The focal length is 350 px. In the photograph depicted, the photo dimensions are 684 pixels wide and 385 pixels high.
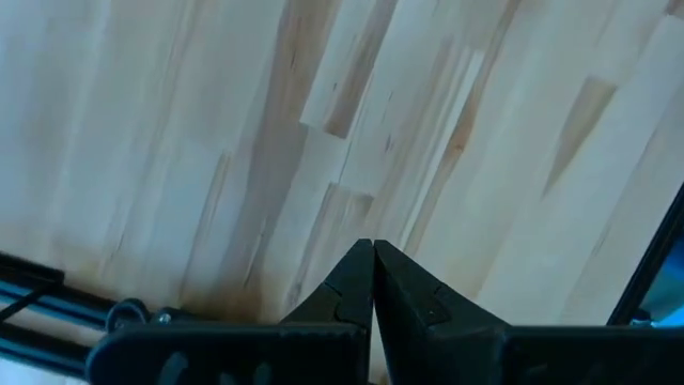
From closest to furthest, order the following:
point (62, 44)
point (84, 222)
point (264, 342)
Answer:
point (264, 342) → point (62, 44) → point (84, 222)

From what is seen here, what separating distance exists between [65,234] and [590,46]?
0.506 meters

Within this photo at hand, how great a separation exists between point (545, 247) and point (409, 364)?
0.327m

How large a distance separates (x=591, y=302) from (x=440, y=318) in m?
0.383

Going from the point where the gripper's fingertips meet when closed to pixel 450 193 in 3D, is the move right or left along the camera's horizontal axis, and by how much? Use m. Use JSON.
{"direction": "right", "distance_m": 0.089}

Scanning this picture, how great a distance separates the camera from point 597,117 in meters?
0.316

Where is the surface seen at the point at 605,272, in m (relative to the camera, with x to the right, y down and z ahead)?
(0.262, 0.077, 0.344)

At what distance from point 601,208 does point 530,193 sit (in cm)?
7.4

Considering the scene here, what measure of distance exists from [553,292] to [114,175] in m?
0.434

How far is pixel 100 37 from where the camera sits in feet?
0.947

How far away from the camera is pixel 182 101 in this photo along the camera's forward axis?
0.300 metres

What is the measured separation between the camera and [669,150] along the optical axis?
0.324m

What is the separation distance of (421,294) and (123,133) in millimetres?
323

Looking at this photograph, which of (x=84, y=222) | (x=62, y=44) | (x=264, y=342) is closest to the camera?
(x=264, y=342)

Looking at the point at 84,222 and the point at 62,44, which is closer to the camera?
the point at 62,44

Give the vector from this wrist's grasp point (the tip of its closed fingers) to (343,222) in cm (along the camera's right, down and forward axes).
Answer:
(-1.1, 0.7, 21.5)

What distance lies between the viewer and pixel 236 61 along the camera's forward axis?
0.972ft

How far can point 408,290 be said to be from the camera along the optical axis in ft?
0.233

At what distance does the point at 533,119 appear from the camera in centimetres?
31.4

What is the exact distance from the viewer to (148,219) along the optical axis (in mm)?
317

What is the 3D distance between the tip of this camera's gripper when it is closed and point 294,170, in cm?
21.6

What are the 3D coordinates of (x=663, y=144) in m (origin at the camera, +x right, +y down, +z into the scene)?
(0.301, -0.048, 0.323)

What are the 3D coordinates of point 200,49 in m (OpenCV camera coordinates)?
(-0.123, -0.124, 0.293)

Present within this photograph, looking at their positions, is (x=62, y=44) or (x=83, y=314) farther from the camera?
(x=83, y=314)

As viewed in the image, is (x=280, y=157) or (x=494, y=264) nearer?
(x=280, y=157)

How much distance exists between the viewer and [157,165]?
30.9 cm

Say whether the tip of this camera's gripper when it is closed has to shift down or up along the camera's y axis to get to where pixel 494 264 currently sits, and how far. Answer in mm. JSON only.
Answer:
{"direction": "down", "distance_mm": 49}
